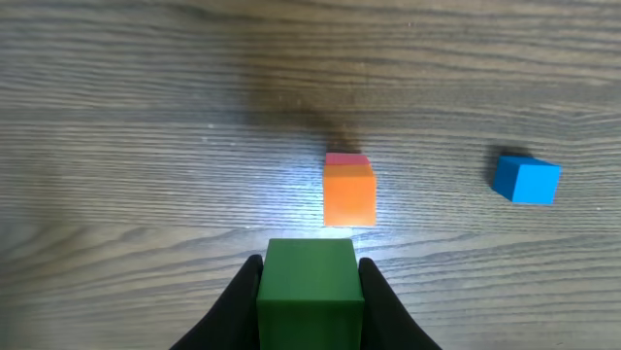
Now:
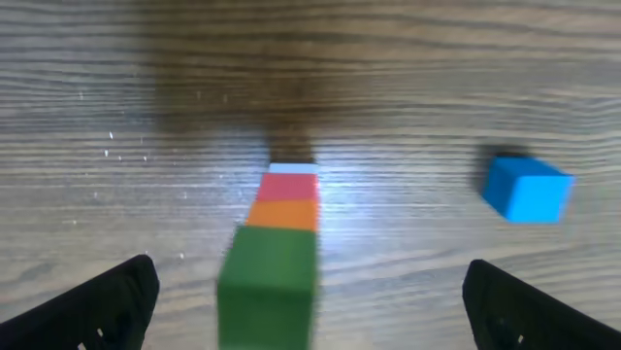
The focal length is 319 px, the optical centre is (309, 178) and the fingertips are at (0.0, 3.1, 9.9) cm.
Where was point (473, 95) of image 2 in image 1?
[482, 106]
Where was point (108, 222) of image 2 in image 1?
[195, 194]
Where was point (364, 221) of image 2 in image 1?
[396, 204]
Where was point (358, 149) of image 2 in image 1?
[393, 144]
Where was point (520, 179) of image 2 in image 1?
[521, 166]
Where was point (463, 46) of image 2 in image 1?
[474, 70]
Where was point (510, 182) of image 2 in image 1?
[513, 171]
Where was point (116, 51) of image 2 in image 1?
[227, 65]
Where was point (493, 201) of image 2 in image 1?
[501, 191]
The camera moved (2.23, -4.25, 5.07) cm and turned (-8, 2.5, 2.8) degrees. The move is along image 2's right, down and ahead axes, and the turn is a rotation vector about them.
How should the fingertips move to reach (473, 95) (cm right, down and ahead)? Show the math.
Same point in image 1: (482, 106)
Lens distortion: small
Without the rotation = (482, 106) rotated by (8, -2.5, -2.8) degrees = (467, 51)
Shift in y = 51 - 95 = -44 px
Pixels from centre = 51 - 178 = -127 px
Depth = (focal length * move down - pixels from centre * move ahead) / shift = (319 * (-4.25) - (-127) * 5.07) / (-44) = (-1355.75 - (-643.89)) / (-44) = -711.86 / (-44) = 16.2 cm
Right of the camera = (x - centre x) * depth / focal length = (473 - 309) * 16.2 / 319 = 8.3 cm
Down from the camera = (y - centre y) * depth / focal length = (95 - 178) * 16.2 / 319 = -4.2 cm
Offset = (right, down, depth) - fingertips = (8.3, -4.2, 16.2) - (0.0, 3.1, 9.9) = (8.3, -7.3, 6.3) cm
Between the fingers? no
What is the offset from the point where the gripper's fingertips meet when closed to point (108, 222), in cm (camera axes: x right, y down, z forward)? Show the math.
Same point in image 1: (195, 194)
Lens distortion: small
Without the rotation = (195, 194) rotated by (8, -2.5, -2.8) degrees = (179, 155)
Shift in x = 179 - 108 = 71 px
Pixels from centre = 179 - 309 = -130 px
Depth = (focal length * move right - pixels from centre * move ahead) / shift = (319 * 2.23 - (-130) * 5.07) / 71 = (711.37 - (-659.1)) / 71 = 1370.47 / 71 = 19.3 cm
Right of the camera = (x - centre x) * depth / focal length = (108 - 309) * 19.3 / 319 = -12.2 cm
Down from the camera = (y - centre y) * depth / focal length = (222 - 178) * 19.3 / 319 = 2.7 cm
Offset = (right, down, depth) - fingertips = (-12.2, 2.7, 19.3) - (0.0, 3.1, 9.9) = (-12.2, -0.4, 9.4) cm
Between the fingers? no
